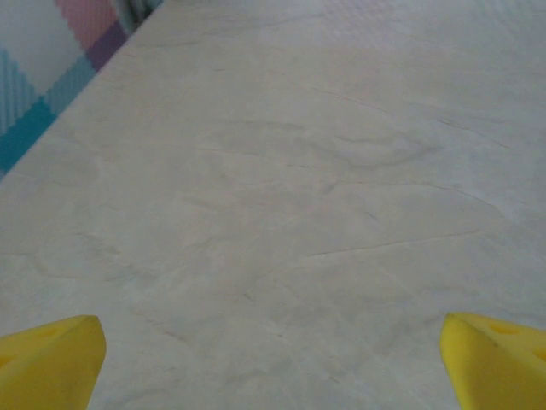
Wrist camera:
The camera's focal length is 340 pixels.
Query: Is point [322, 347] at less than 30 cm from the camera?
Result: Yes
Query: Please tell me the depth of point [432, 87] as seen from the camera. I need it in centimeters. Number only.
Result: 27.1
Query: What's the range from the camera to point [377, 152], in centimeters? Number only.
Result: 23.6
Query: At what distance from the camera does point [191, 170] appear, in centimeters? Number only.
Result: 24.8
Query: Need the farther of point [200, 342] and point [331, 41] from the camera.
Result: point [331, 41]
